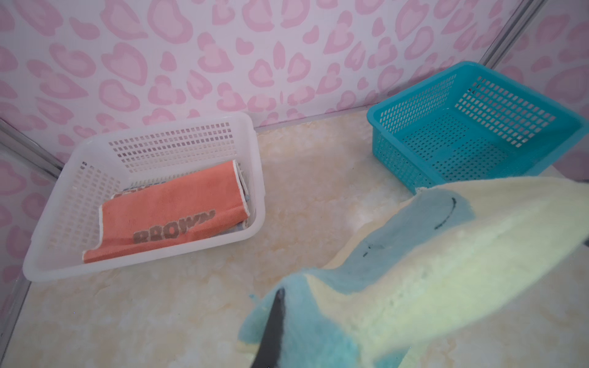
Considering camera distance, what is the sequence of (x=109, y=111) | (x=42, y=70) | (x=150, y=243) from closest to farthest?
(x=150, y=243), (x=42, y=70), (x=109, y=111)

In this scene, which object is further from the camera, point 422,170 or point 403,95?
point 403,95

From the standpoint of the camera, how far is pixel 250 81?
1.588 feet

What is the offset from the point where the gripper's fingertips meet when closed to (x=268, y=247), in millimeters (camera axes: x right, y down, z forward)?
(-36, 65, 304)

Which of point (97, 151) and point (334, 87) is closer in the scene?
point (97, 151)

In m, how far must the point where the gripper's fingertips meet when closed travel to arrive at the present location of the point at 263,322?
0.03

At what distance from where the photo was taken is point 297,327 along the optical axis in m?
0.07

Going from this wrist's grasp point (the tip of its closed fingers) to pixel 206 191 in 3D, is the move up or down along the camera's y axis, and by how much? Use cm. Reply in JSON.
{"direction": "up", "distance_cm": 3.5}

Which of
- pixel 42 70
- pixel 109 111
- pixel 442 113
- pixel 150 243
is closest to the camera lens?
pixel 150 243

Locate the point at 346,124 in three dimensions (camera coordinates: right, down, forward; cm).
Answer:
(16.1, -15.0, 56.0)

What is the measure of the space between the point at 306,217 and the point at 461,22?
22.56 inches

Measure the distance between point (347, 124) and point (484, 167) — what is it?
1.056 feet

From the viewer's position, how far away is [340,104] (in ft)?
1.96

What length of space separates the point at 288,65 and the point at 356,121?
22.6 cm

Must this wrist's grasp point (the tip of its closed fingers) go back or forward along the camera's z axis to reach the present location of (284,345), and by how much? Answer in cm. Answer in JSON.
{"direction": "back", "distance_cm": 3.1}

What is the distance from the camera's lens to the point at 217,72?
45.3 centimetres

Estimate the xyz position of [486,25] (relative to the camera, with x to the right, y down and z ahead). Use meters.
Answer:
(0.499, -0.368, 0.516)

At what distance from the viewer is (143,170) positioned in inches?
18.64

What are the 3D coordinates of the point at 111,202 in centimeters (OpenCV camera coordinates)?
(-32.8, 3.4, 38.5)

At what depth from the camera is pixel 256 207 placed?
327 mm

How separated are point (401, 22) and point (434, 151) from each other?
28.5 cm

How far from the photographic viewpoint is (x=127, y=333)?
0.33 metres

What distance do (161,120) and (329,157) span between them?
0.42m

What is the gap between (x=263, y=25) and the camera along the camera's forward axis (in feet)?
1.33

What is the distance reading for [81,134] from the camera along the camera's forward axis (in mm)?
486

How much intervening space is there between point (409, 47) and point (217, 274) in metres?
0.65
